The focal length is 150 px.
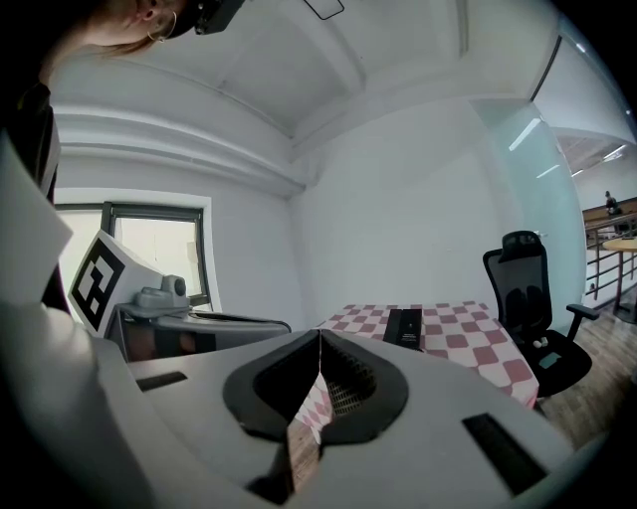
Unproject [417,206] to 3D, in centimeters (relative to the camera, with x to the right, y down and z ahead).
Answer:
(87.7, -43.1, 119.0)

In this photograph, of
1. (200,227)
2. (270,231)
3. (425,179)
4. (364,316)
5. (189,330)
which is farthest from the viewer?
(270,231)

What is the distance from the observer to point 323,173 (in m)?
1.692

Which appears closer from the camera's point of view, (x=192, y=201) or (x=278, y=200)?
(x=192, y=201)

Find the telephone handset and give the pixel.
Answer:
(405, 327)

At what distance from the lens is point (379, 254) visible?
1.407 m

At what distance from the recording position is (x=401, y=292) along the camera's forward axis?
1307 millimetres

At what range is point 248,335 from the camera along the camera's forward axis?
9.5 cm

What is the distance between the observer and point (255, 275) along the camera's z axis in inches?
57.43

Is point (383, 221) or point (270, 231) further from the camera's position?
point (270, 231)

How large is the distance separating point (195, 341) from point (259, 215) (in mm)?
1714

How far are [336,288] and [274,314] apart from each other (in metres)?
0.767

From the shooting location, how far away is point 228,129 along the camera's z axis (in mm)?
1243

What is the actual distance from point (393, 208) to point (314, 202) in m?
0.930

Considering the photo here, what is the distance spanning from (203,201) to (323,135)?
1.635 meters

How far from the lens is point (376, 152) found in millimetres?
1339

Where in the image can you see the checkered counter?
(468,327)

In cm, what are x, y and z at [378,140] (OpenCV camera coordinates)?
(61.5, -119.8, 131.1)

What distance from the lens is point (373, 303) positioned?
1.460 m
